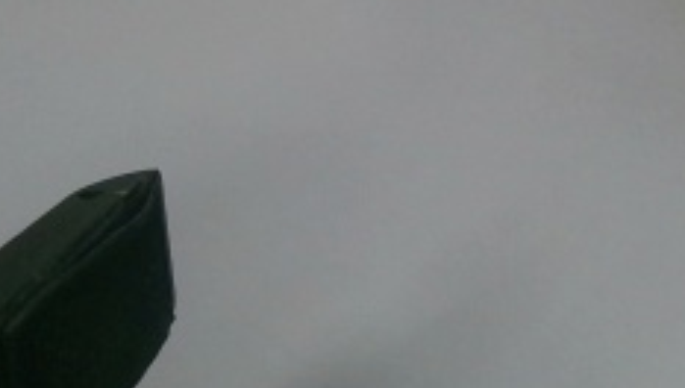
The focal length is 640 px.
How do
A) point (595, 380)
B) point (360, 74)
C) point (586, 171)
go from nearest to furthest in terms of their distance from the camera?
point (595, 380), point (586, 171), point (360, 74)

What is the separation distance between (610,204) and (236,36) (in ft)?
0.436

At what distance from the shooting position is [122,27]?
218mm

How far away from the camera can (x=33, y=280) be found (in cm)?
6.6

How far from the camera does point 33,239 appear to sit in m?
0.074

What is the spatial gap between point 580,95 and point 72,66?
0.545 ft

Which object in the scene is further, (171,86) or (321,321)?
(171,86)

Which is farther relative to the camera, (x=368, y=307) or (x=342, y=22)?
(x=342, y=22)

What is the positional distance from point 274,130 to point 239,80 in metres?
0.025

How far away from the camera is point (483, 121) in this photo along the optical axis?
19.9 centimetres

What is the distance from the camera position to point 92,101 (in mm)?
196

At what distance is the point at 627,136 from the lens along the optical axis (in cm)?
19.9

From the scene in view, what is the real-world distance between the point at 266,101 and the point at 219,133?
0.76 inches

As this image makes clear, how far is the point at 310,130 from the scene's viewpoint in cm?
19.2

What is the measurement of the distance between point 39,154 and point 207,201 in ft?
0.162

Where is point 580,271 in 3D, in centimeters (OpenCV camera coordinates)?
(6.3, 2.1, 16.5)

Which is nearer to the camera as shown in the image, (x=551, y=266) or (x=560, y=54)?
(x=551, y=266)

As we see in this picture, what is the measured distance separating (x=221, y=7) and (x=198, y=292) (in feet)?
0.385

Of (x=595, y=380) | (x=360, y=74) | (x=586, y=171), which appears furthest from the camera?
(x=360, y=74)

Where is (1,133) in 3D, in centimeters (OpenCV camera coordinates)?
(-9.5, -1.7, 18.5)

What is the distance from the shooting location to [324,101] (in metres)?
0.201

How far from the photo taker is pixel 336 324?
6.00 inches

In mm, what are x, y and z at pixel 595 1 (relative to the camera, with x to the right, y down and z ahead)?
(103, -78, 249)
